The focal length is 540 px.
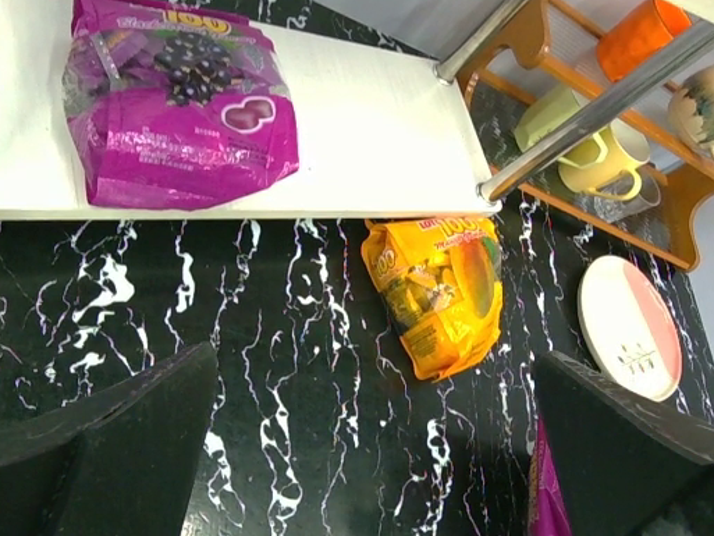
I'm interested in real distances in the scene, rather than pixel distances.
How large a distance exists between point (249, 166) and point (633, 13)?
1.694ft

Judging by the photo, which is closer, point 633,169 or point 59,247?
point 59,247

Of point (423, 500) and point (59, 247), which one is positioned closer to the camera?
point (59, 247)

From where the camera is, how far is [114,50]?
0.362 m

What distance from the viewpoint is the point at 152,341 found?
1.379ft

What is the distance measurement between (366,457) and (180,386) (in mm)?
377

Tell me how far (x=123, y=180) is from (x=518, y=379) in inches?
17.62

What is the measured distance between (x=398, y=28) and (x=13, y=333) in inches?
22.61

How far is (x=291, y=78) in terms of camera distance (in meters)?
0.512

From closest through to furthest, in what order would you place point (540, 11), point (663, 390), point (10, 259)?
point (10, 259)
point (540, 11)
point (663, 390)

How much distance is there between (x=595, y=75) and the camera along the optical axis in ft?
2.077

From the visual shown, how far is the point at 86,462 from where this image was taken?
84 millimetres

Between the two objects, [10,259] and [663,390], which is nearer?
[10,259]

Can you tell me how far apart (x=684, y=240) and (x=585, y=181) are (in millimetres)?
259

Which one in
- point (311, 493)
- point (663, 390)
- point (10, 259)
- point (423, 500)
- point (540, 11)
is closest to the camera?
point (10, 259)

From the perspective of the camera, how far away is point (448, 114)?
61.0 cm

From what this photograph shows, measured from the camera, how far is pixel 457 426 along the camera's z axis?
529mm

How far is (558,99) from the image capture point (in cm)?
68.3

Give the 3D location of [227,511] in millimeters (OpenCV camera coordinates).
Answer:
(-95, 180, 398)

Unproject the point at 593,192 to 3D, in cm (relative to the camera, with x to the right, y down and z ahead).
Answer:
(34.2, -10.9, 76.9)

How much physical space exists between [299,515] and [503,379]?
0.271m

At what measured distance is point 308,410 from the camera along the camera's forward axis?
1.509 ft

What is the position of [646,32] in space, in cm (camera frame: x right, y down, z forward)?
(32.4, -26.4, 59.5)
